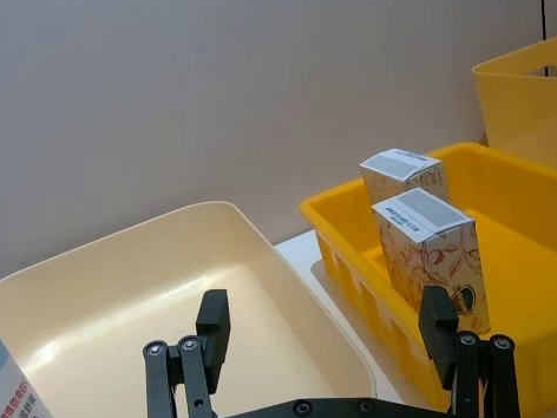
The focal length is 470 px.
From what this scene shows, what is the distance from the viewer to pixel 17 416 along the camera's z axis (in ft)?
0.726

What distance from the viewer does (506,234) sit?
393mm

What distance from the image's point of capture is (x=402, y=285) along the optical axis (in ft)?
0.955

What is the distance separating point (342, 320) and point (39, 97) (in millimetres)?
315

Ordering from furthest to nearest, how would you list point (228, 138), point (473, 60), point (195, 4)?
point (473, 60) → point (228, 138) → point (195, 4)

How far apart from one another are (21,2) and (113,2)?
0.225ft

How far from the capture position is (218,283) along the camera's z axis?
1.517 feet

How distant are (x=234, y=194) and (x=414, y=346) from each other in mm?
291

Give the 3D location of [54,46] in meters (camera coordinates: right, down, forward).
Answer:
(-0.185, -0.135, 0.398)

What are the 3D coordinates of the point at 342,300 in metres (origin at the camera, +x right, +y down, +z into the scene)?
(0.055, 0.077, 0.388)

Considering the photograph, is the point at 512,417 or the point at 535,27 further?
the point at 535,27

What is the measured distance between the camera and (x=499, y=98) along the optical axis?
1.520 ft

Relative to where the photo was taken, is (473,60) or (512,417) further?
(473,60)

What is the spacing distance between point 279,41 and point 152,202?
0.198 metres

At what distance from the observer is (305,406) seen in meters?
0.127

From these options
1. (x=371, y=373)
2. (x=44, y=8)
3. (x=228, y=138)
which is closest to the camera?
(x=371, y=373)

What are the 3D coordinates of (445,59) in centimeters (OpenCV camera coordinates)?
(18.9, -16.9, 51.4)

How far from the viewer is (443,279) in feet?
0.823

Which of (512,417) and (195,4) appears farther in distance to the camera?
(195,4)

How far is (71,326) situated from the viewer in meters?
0.449

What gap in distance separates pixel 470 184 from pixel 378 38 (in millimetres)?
180

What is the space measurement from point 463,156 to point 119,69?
0.322 meters

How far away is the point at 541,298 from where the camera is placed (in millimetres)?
316
